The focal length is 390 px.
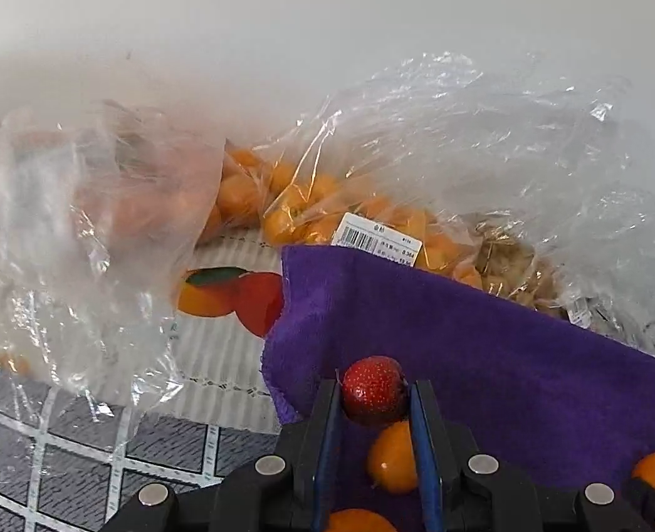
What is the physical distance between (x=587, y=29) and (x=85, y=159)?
0.387 metres

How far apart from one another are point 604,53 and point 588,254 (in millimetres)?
190

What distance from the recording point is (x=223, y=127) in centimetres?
31.4

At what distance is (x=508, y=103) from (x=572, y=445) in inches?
9.35

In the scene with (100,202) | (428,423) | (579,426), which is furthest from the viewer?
(579,426)

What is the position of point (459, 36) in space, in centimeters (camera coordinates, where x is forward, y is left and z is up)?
(25.6, -9.9, 18.7)

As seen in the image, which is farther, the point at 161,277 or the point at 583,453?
the point at 583,453

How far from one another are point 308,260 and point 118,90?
25.5 centimetres

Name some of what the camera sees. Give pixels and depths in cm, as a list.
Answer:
- small red strawberry [375,390]: 11.0 cm

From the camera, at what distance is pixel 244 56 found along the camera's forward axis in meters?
0.279

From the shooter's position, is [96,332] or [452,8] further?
[452,8]

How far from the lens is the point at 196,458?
0.152 m

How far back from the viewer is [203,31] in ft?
0.866

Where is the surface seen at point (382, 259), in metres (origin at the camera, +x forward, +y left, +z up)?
(0.232, -0.033, 0.004)

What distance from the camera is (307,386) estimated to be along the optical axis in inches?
6.21

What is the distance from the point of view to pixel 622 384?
0.233 metres

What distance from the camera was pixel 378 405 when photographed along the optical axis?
108 millimetres

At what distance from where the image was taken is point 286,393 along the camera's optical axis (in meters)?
0.152
